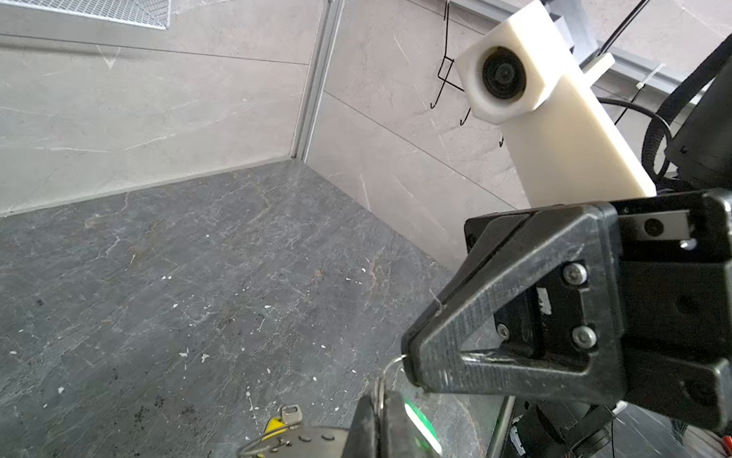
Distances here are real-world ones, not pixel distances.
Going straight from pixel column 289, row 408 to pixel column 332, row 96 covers 28.1 inches.
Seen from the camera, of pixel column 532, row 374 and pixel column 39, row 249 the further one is pixel column 39, row 249.
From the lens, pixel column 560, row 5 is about 4.8 inches away.
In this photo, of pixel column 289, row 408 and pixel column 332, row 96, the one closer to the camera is pixel column 289, row 408.
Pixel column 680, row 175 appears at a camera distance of 6.1 inches.
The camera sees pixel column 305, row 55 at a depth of 32.6 inches.
